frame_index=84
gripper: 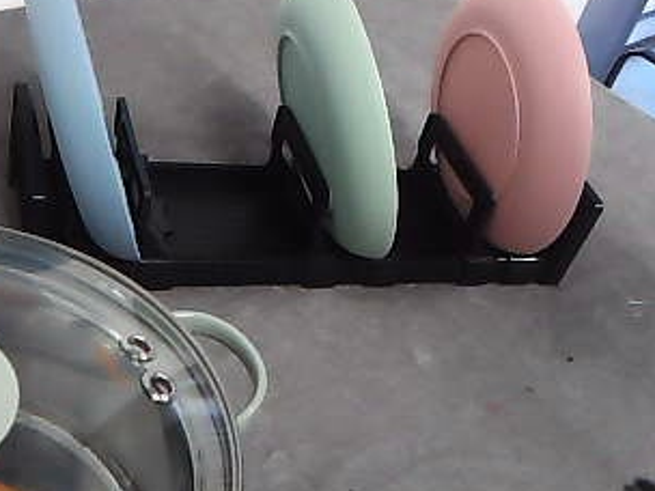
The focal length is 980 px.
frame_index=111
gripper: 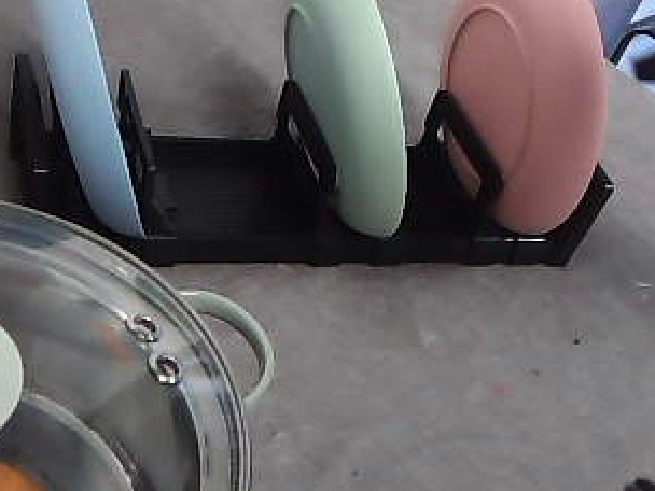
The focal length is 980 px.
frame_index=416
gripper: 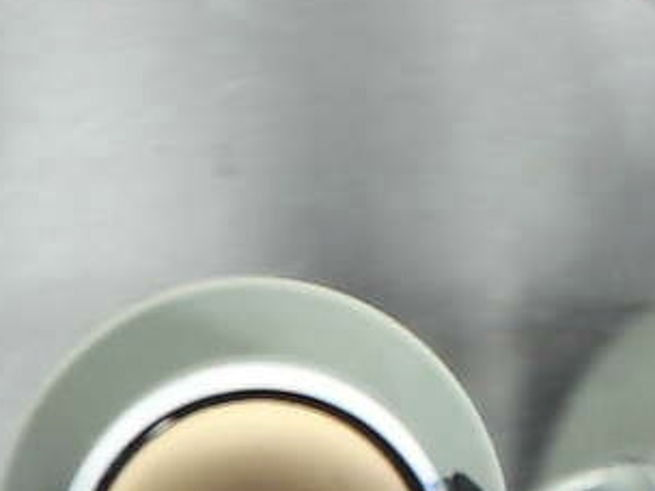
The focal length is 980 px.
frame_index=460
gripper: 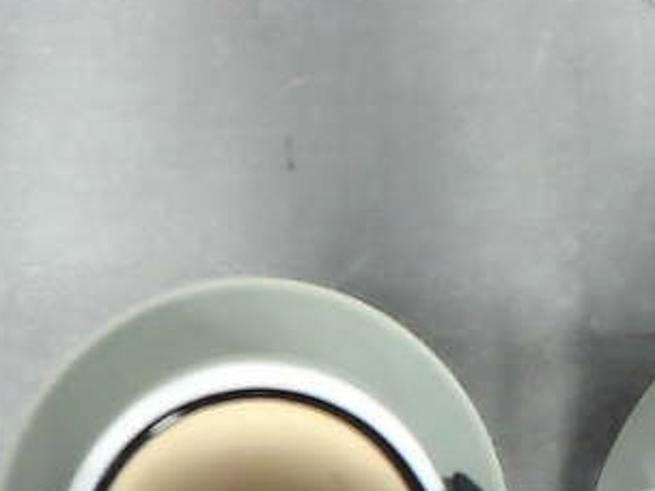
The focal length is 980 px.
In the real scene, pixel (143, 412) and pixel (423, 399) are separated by 4.4 cm, point to point.
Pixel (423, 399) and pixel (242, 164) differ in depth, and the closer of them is pixel (423, 399).
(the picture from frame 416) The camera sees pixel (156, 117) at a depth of 43.1 cm.
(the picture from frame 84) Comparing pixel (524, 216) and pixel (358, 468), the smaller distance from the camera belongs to pixel (358, 468).
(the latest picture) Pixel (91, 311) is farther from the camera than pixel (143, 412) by 31.6 cm.
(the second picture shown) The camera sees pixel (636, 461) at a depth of 62.8 cm.
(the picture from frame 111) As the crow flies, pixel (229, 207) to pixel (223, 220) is 1.7 cm.
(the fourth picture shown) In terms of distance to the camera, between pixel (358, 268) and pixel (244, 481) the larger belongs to pixel (358, 268).
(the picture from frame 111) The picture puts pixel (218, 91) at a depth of 81.0 cm.
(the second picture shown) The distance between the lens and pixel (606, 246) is 79.9 cm.
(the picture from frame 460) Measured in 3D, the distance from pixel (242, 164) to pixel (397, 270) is 8.7 cm.
